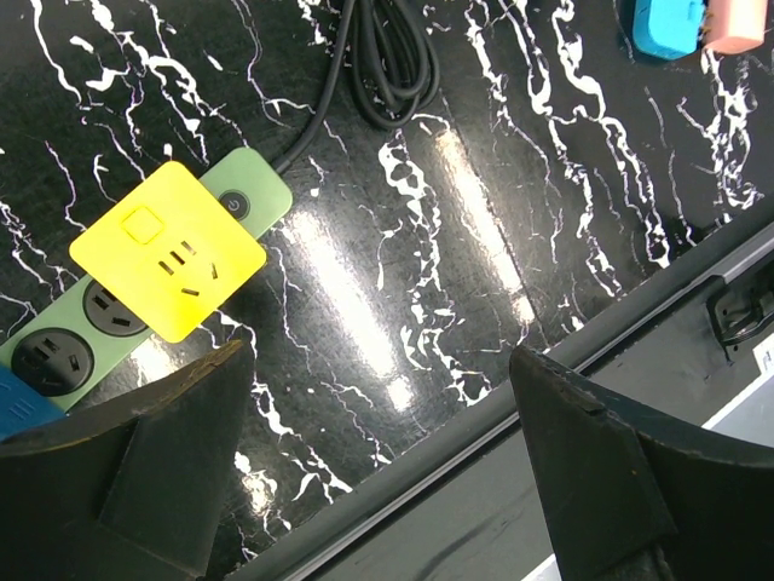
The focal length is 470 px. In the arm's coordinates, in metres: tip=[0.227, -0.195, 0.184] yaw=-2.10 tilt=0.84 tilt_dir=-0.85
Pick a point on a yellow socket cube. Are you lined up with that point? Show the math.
Yellow socket cube: pixel (167, 251)
Spot straight below the gripper: (296, 304)
Offset right in the image ≈ -0.069 m
Offset up in the image ≈ 0.034 m
Image right, in the arm's axes = (cos(yaw), sin(yaw)) = (cos(-2.10), sin(-2.10)) = (-0.505, -0.863)
Image up, in the arm's axes = (-sin(yaw), cos(yaw)) = (0.863, -0.505)
Move = offset right × image right + offset up × image up = -0.069 × (-0.505, -0.863) + 0.034 × (0.863, -0.505) = (0.064, 0.042) m
New position = tip + move = (0.227, -0.195) + (0.064, 0.042) = (0.291, -0.153) m
Distance to move = √(0.064² + 0.042²) = 0.077 m
Lined up (within 0.02 m)? 0.077 ≥ 0.02, so no
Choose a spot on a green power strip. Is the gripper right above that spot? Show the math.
Green power strip: pixel (246, 184)
Spot straight below the gripper: (296, 304)
Offset right in the image ≈ -0.034 m
Offset up in the image ≈ 0.072 m
Image right, in the arm's axes = (cos(yaw), sin(yaw)) = (cos(-2.10), sin(-2.10)) = (-0.505, -0.863)
Image up, in the arm's axes = (-sin(yaw), cos(yaw)) = (0.863, -0.505)
Move = offset right × image right + offset up × image up = -0.034 × (-0.505, -0.863) + 0.072 × (0.863, -0.505) = (0.079, -0.007) m
New position = tip + move = (0.227, -0.195) + (0.079, -0.007) = (0.306, -0.202) m
Distance to move = √(0.079² + (-0.007)²) = 0.079 m
Lined up (within 0.02 m)? 0.079 ≥ 0.02, so no
